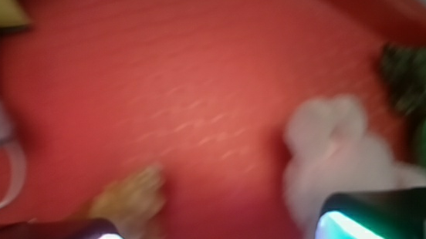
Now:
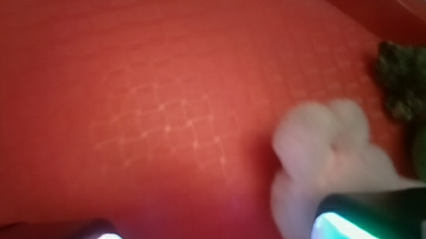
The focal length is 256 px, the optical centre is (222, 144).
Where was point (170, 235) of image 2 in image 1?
[201, 209]
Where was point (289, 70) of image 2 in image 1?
[302, 71]
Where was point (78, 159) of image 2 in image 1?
[129, 147]
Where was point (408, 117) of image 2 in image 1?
[408, 111]
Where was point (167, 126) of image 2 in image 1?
[199, 120]
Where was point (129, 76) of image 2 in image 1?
[168, 80]
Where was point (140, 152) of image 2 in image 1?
[177, 141]
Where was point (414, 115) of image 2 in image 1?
[413, 109]
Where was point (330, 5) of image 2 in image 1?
[340, 12]
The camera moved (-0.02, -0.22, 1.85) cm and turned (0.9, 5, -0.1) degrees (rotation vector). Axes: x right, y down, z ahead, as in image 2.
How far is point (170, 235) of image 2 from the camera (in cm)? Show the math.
In image 1: (201, 209)
Lens distortion: small
Without the rotation = (201, 209) rotated by (-0.9, -5, 0.1) degrees = (178, 214)
Shift in y = 214 − 235 = -21 px
Pixels from centre = 214 − 144 = 70 px
Depth = (focal length × move down − pixels from centre × move ahead) / shift = (256 × (-0.22) − 70 × 1.85) / (-21) = (-56.32 − 129.5) / (-21) = -185.82 / (-21) = 8.8 cm
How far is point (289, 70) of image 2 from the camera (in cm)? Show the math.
In image 1: (302, 71)
Lens distortion: small
Without the rotation = (302, 71) rotated by (-0.9, -5, 0.1) degrees = (278, 77)
Shift in x = 278 − 289 = -11 px
Pixels from centre = 278 − 222 = 56 px
Depth = (focal length × move right − pixels from centre × move ahead) / shift = (256 × (-0.02) − 56 × 1.85) / (-11) = (-5.12 − 103.6) / (-11) = -108.72 / (-11) = 9.9 cm
